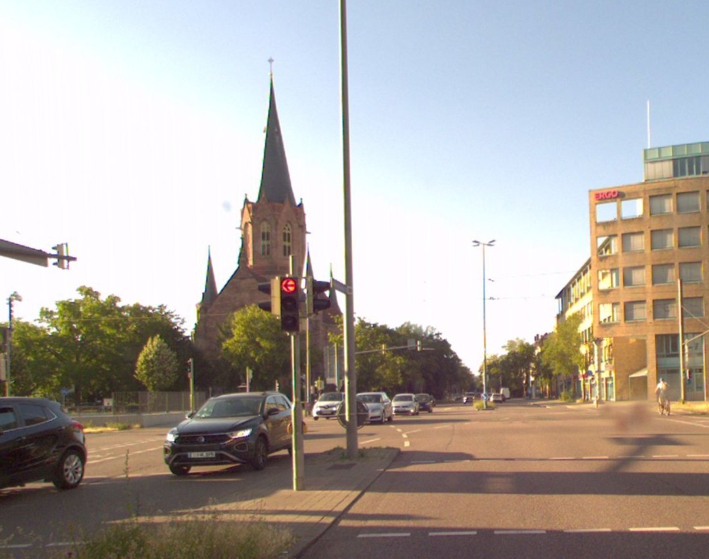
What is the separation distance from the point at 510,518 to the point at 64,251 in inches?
837

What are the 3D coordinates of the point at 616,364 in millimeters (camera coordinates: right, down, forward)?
(31314, 9624, 70178)

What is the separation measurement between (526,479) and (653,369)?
186 ft

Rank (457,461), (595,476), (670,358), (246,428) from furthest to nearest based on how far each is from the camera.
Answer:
(670,358) > (246,428) > (457,461) > (595,476)

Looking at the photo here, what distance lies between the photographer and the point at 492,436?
57.3ft

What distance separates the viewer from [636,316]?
60510mm

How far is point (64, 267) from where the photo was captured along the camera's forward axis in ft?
79.3

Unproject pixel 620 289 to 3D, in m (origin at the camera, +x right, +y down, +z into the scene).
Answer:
(27.43, 0.76, 61.65)

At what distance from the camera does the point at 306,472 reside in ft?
37.9

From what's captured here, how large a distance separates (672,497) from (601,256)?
6052 cm

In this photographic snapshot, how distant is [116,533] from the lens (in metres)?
5.26

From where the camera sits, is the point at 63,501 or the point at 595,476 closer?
the point at 595,476

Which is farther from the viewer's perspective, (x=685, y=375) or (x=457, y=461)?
(x=685, y=375)

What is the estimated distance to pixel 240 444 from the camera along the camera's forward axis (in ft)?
41.0

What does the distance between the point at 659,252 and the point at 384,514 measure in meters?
61.3

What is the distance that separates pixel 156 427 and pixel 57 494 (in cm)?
2269

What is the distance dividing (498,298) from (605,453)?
18644 millimetres

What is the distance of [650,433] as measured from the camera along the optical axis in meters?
16.1

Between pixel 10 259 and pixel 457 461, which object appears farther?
pixel 10 259

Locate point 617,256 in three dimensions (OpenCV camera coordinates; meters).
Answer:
(27.30, -2.53, 62.38)

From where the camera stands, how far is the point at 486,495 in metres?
8.16

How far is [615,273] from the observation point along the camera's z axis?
62510 millimetres

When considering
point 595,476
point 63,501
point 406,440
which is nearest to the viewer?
point 595,476
